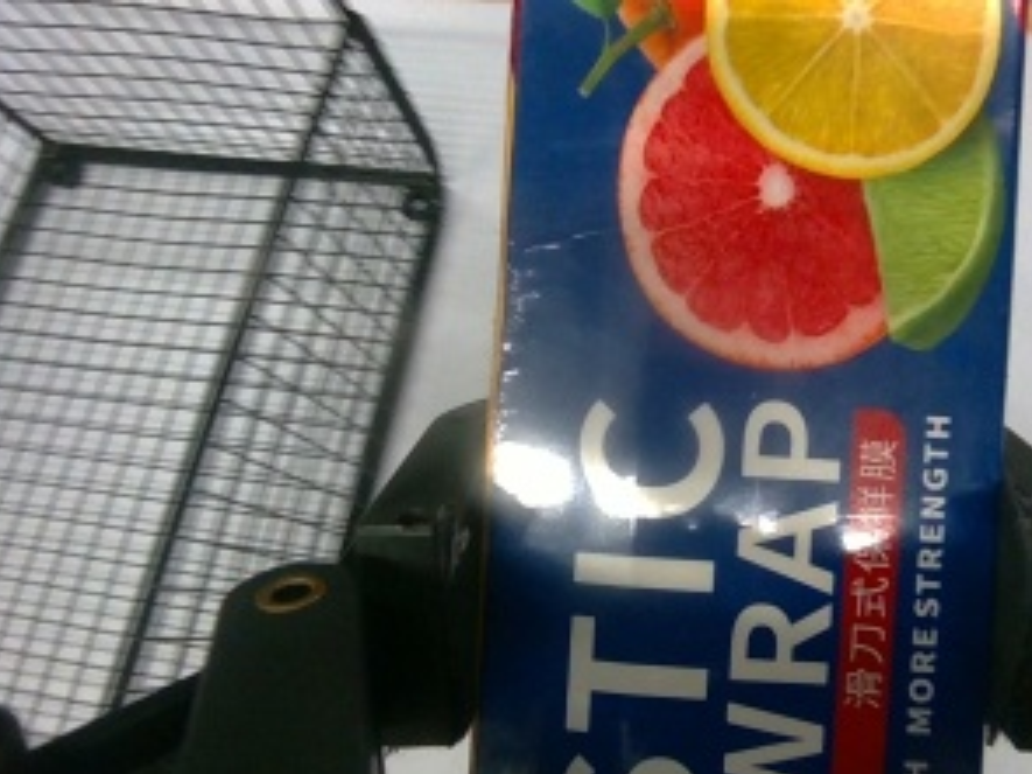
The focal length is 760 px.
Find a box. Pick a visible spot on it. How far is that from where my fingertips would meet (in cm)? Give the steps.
Where the fingertips would meet: pixel (692, 464), depth ≈ 11.2 cm
Box: pixel (760, 253), depth ≈ 6.8 cm
Forward = object depth - fingertip depth = 6.8 - 11.2 = -4.4 cm
Right of the fingertips ≈ 0.3 cm
Down from the fingertips ≈ -2.1 cm
Distance = √(forward² + right² + down²) = √((-4.4)² + 0.3² + (-2.1)²) = 4.9 cm
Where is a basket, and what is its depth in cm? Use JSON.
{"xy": [166, 187], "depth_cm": 35.1}
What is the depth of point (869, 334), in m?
0.069
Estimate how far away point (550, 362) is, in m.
0.069
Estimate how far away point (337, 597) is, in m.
0.063
